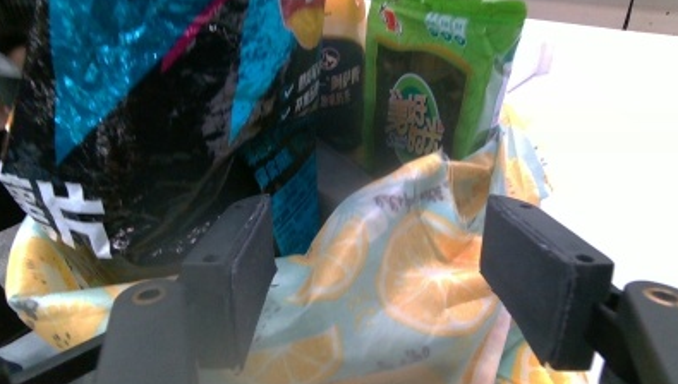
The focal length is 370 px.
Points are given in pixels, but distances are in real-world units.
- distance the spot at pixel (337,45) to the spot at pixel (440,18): 7cm
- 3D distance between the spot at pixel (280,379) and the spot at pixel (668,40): 49cm
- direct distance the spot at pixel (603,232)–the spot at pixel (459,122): 12cm
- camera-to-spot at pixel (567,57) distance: 38cm
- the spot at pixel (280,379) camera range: 11cm
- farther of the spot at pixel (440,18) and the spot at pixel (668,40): the spot at pixel (668,40)
